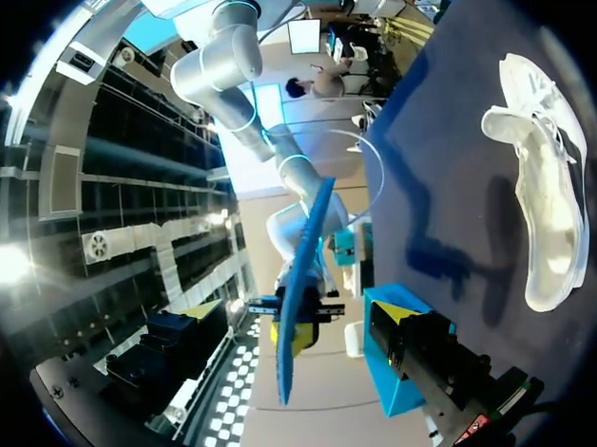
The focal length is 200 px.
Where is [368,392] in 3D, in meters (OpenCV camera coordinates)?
(0.713, 1.714, 1.408)

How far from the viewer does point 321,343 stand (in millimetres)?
2214

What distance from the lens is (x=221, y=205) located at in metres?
6.838

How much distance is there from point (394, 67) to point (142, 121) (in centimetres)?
549.7

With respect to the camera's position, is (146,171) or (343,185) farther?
(146,171)

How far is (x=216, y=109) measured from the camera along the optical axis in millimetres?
368

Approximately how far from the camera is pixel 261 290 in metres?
2.654

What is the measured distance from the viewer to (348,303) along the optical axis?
8.504 ft

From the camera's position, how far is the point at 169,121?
439.3 cm

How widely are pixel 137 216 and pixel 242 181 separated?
11.309 feet

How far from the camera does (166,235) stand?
14.152 feet

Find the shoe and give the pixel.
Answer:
(537, 204)

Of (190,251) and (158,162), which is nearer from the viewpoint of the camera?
(158,162)

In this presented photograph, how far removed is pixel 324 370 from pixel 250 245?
178.9 cm

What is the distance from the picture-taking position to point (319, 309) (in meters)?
0.257

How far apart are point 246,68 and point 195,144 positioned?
661.5cm

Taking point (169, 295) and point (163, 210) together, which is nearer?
point (169, 295)

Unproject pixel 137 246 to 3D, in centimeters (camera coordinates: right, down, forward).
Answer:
(-354.5, 47.9, 336.0)
